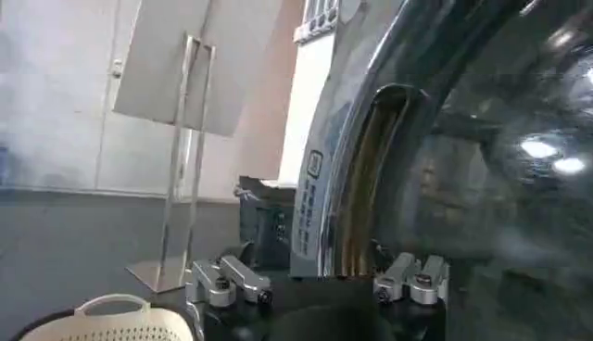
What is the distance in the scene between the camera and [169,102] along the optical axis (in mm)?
1310

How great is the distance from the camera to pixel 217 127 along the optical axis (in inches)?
59.68

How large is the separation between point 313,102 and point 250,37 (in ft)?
1.795

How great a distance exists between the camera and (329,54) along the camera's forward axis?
1.773 m

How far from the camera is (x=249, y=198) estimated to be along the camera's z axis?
1.543m

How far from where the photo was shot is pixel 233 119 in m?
1.575

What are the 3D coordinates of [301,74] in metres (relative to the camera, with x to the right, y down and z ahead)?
(0.010, -0.668, 2.011)

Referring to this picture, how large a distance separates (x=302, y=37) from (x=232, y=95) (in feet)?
2.486

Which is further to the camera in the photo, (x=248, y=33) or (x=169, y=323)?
(x=248, y=33)

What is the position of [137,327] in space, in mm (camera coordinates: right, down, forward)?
(-377, 349, 704)

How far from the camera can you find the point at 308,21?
6.415 ft

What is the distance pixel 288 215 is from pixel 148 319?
2.905 feet

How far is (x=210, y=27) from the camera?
4.311 ft

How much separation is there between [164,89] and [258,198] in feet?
2.079

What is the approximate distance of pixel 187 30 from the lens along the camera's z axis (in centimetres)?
125.0

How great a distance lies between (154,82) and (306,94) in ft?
3.118

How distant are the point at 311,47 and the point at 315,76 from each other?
0.222 m

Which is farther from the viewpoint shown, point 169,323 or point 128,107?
point 128,107

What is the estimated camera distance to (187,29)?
1249 millimetres

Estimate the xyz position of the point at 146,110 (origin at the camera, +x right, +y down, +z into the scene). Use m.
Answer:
(-0.637, -0.274, 1.269)
